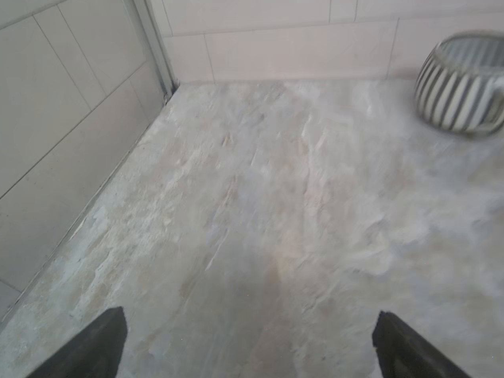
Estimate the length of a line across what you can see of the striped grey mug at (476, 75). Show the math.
True size: about 12.3 cm
Edge pixels: (463, 133), (487, 30)
Apparent size = sqrt((487 - 463)^2 + (133 - 30)^2) = 106 px
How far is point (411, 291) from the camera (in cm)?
18.9
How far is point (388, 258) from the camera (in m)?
0.208
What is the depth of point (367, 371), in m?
0.163
